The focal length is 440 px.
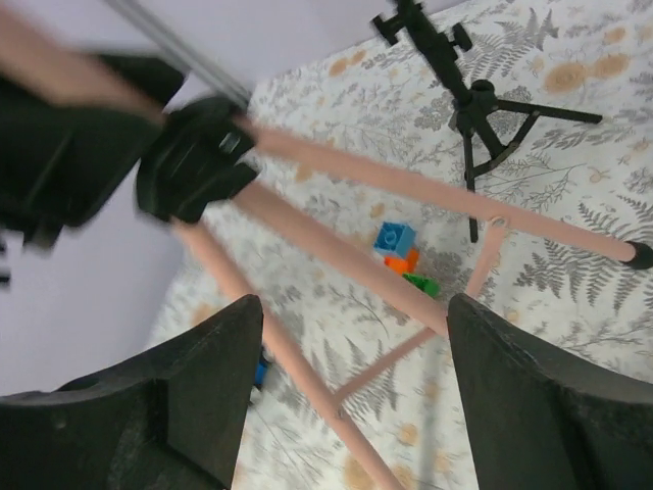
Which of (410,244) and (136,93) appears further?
(410,244)

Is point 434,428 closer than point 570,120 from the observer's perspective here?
Yes

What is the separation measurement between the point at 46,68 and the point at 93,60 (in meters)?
0.02

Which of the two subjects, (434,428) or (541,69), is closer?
(434,428)

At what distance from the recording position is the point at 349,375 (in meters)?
0.44

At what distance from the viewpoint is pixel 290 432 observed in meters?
0.46

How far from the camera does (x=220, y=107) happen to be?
0.585 feet

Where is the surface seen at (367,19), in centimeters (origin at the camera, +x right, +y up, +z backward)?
(6.4, 34.2, -66.9)

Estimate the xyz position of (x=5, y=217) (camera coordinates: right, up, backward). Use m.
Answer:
(-0.140, 0.012, -0.202)

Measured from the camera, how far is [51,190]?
193 millimetres

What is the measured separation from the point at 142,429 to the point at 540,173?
0.41 meters

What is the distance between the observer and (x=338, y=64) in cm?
72.9

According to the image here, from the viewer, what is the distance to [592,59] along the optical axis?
417 mm

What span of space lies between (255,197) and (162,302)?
645mm

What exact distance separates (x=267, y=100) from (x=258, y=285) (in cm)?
39.9

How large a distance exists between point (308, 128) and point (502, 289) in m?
0.43

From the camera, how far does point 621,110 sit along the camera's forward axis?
37.5 cm

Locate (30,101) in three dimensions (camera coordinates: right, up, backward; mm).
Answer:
(-105, 51, -163)

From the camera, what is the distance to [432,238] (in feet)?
1.48

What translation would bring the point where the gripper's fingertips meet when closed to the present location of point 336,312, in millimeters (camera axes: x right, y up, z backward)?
(2, -56, -345)

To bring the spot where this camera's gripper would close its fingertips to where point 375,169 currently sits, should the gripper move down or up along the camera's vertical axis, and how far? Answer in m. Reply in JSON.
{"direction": "up", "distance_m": 0.056}

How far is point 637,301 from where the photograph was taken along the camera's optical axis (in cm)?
30.4

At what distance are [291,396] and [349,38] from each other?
0.56m

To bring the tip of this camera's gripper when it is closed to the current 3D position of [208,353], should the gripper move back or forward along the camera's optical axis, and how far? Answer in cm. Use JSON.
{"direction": "back", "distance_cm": 5.1}

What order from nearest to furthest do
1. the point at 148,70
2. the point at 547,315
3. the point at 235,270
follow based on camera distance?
the point at 148,70 → the point at 235,270 → the point at 547,315

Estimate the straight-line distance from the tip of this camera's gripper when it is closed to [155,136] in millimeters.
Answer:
97

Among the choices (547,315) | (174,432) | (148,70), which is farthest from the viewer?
(547,315)
